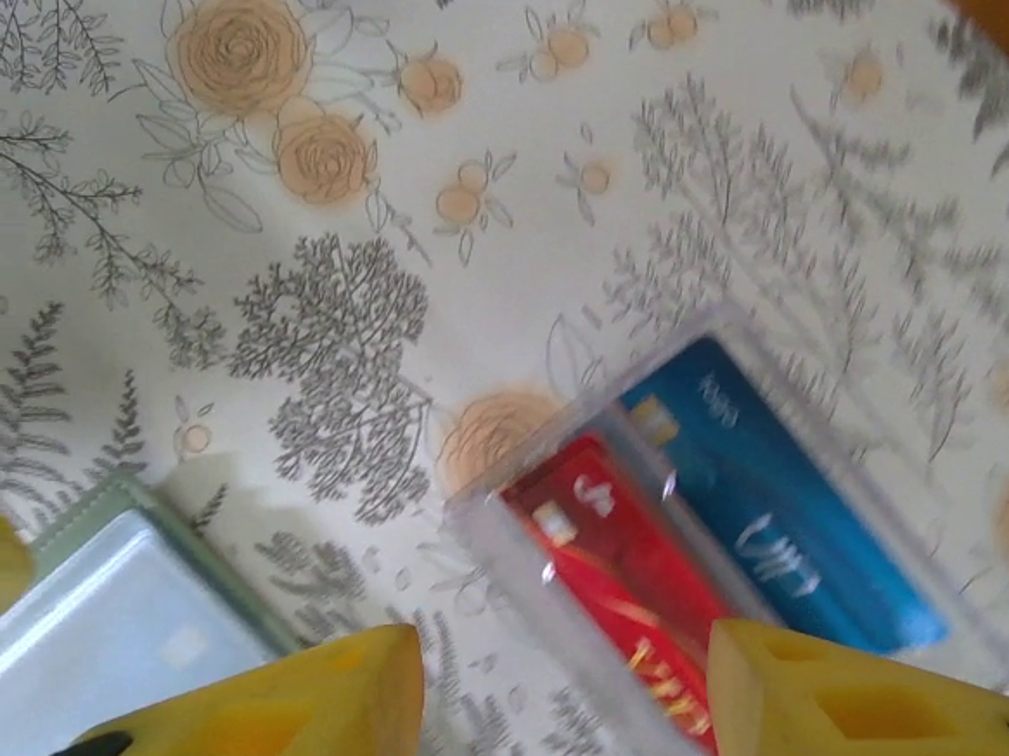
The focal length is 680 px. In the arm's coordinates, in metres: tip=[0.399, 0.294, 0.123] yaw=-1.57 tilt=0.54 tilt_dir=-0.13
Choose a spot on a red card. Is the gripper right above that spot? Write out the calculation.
Red card: pixel (623, 597)
Where the gripper would land: (534, 556)
Error right in the picture ≈ 0.020 m
Error up in the picture ≈ -0.007 m
Picture right, in the arm's axes = (cos(yaw), sin(yaw)) = (cos(-1.57), sin(-1.57)) = (0.001, -1.000)
Picture up, in the arm's axes = (-sin(yaw), cos(yaw)) = (1.000, 0.001)
Move = error right × picture right + error up × picture up = 0.020 × (0.001, -1.000) + (-0.007) × (1.000, 0.001) = (-0.007, -0.020) m
Goal = tip + move = (0.399, 0.294) + (-0.007, -0.020) = (0.392, 0.274) m
Distance to move = √((-0.007)² + (-0.020)²) = 0.021 m
Lined up (within 0.02 m)? 0.021 ≥ 0.02, so no
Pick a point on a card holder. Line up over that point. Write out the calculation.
Card holder: pixel (120, 625)
Where the gripper would land: (534, 556)
Error right in the picture ≈ -0.112 m
Error up in the picture ≈ -0.015 m
Picture right, in the arm's axes = (cos(yaw), sin(yaw)) = (cos(-1.57), sin(-1.57)) = (0.001, -1.000)
Picture up, in the arm's axes = (-sin(yaw), cos(yaw)) = (1.000, 0.001)
Move = error right × picture right + error up × picture up = -0.112 × (0.001, -1.000) + (-0.015) × (1.000, 0.001) = (-0.015, 0.112) m
Goal = tip + move = (0.399, 0.294) + (-0.015, 0.112) = (0.384, 0.406) m
Distance to move = √((-0.015)² + 0.112²) = 0.113 m
Lined up to begin with (within 0.02 m)? 0.113 ≥ 0.02, so no
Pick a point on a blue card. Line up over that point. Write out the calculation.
Blue card: pixel (779, 519)
Where the gripper would land: (534, 556)
Error right in the picture ≈ 0.052 m
Error up in the picture ≈ 0.013 m
Picture right, in the arm's axes = (cos(yaw), sin(yaw)) = (cos(-1.57), sin(-1.57)) = (0.001, -1.000)
Picture up, in the arm's axes = (-sin(yaw), cos(yaw)) = (1.000, 0.001)
Move = error right × picture right + error up × picture up = 0.052 × (0.001, -1.000) + 0.013 × (1.000, 0.001) = (0.013, -0.052) m
Goal = tip + move = (0.399, 0.294) + (0.013, -0.052) = (0.412, 0.242) m
Distance to move = √(0.013² + (-0.052)²) = 0.054 m
Lined up to begin with (within 0.02 m)? 0.054 ≥ 0.02, so no
